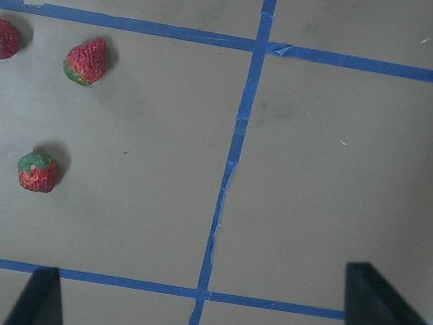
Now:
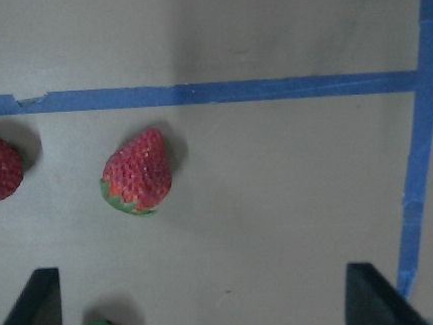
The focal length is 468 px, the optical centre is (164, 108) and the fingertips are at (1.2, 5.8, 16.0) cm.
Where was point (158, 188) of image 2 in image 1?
[96, 69]
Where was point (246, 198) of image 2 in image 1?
[147, 95]
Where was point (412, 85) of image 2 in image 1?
[251, 48]
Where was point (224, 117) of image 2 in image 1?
[143, 42]
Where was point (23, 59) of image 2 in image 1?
out of view
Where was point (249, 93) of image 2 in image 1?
[160, 31]
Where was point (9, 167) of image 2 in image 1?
[13, 39]
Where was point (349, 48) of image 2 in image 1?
[220, 18]
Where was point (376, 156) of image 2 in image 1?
[225, 86]
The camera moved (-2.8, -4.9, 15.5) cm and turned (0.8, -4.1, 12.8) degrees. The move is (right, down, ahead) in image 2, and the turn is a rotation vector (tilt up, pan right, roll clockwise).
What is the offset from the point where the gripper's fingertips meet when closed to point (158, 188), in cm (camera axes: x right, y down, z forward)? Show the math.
Match in image 1: (96, 69)
Lens distortion: small
With the camera's turn undone = (96, 69) rotated by (-0.8, 4.1, -12.8) degrees = (124, 88)
Shift in y = 88 - 188 = -100 px
Pixels from centre = 88 - 108 = -20 px
Depth = (focal length * move down - pixels from centre * move ahead) / shift = (468 * (-4.9) - (-20) * 15.5) / (-100) = (-2293.2 - (-310)) / (-100) = -1983.2 / (-100) = 19.8 cm
Right of the camera = (x - centre x) * depth / focal length = (158 - 164) * 19.8 / 468 = -0.3 cm
Down from the camera = (y - centre y) * depth / focal length = (188 - 108) * 19.8 / 468 = 3.4 cm
From the fingertips = (right, down, depth) - fingertips = (-0.3, 3.4, 19.8) - (1.2, 5.8, 16.0) = (-1.5, -2.4, 3.8) cm
Would the fingertips close on that exact spot? no
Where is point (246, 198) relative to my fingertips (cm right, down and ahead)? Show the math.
Match in image 1: (147, 95)
Lens distortion: small
With the camera's turn undone = (147, 95) rotated by (-0.8, 4.1, -12.8) degrees = (178, 102)
Shift in y = 102 - 198 = -96 px
Pixels from centre = 102 - 108 = -6 px
Depth = (focal length * move down - pixels from centre * move ahead) / shift = (468 * (-4.9) - (-6) * 15.5) / (-96) = (-2293.2 - (-93)) / (-96) = -2200.2 / (-96) = 22.9 cm
Right of the camera = (x - centre x) * depth / focal length = (246 - 164) * 22.9 / 468 = 4.0 cm
Down from the camera = (y - centre y) * depth / focal length = (198 - 108) * 22.9 / 468 = 4.4 cm
From the fingertips = (right, down, depth) - fingertips = (4.0, 4.4, 22.9) - (1.2, 5.8, 16.0) = (2.8, -1.4, 6.9) cm
Would the fingertips close on that exact spot? no
